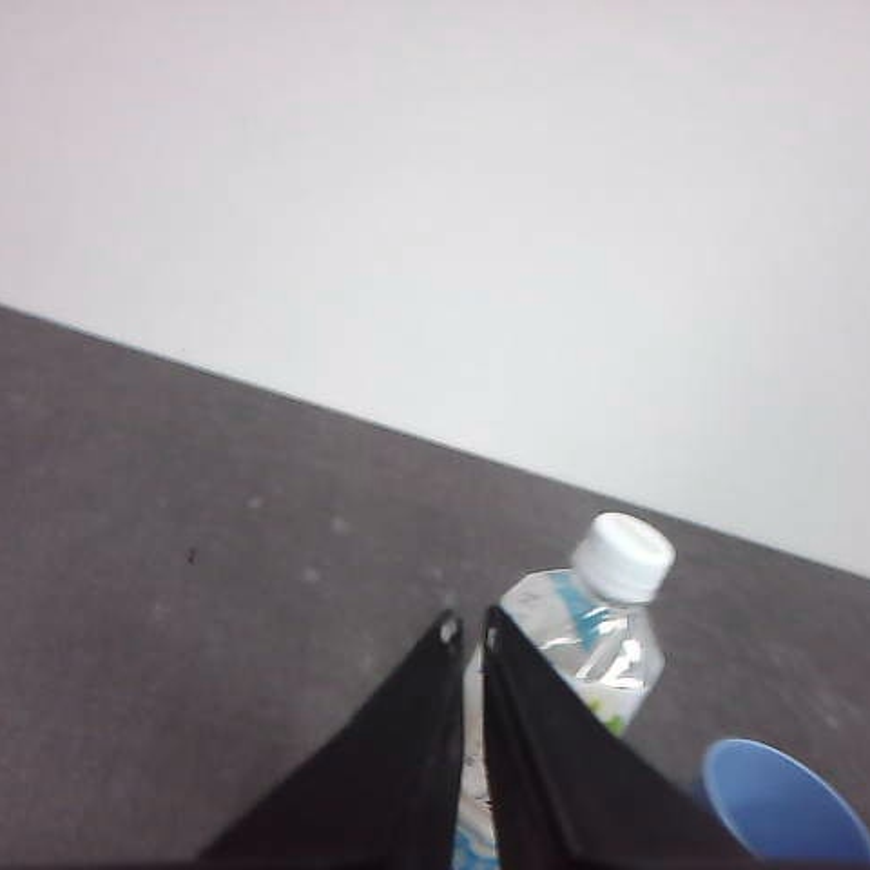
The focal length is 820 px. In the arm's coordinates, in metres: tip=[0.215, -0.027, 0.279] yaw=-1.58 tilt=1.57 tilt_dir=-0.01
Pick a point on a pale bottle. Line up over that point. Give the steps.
Pale bottle: pixel (599, 626)
Going straight down, the gripper lands: below the image
Error right in the image ≈ 0.072 m
Error up in the image ≈ 0.139 m
Image right, in the arm's axes = (cos(yaw), sin(yaw)) = (cos(-1.58), sin(-1.58)) = (-0.009, -1.000)
Image up, in the arm's axes = (-sin(yaw), cos(yaw)) = (1.000, -0.009)
Move = error right · image right + error up · image up = 0.072 · (-0.009, -1.000) + 0.139 · (1.000, -0.009) = (0.138, -0.073) m
New position = tip + move = (0.215, -0.027) + (0.138, -0.073) = (0.353, -0.100) m
Distance to move = √(0.138² + (-0.073)²) = 0.156 m
Lined up before the move (within 0.02 m)? 0.156 ≥ 0.02, so no
